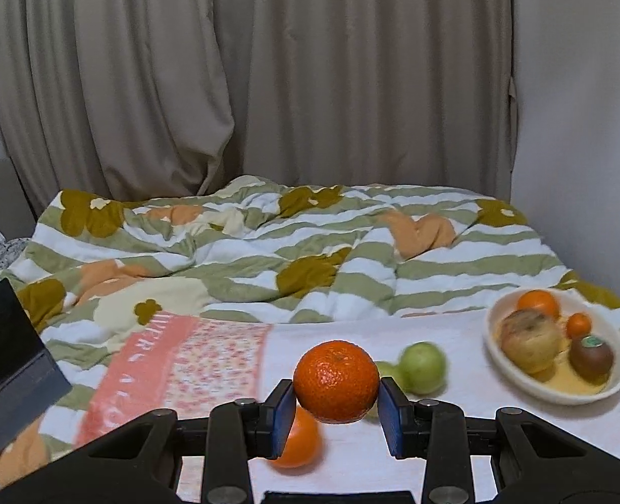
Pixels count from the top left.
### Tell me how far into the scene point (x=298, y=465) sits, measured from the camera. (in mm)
284 mm.

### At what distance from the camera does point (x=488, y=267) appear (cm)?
88.5 cm.

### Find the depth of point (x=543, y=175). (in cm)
115.1 cm.

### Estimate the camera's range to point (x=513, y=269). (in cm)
86.2 cm.

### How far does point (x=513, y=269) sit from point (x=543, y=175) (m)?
0.539 m.

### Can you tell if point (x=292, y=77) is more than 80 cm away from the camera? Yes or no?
Yes.

